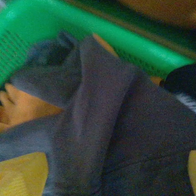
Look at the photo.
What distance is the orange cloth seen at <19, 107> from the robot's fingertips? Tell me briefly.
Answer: From the end effector fingertips to the orange cloth seen at <19, 107> it is 5.0 inches.
